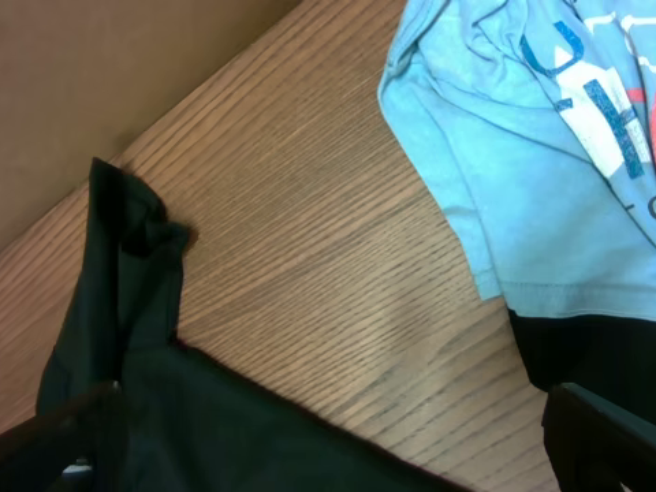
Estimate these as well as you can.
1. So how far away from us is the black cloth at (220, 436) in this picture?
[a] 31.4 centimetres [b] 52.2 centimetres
a
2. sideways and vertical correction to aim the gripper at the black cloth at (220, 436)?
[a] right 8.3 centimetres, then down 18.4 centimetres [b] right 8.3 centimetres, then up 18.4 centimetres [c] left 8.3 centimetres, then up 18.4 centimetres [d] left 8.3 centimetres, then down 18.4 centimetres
d
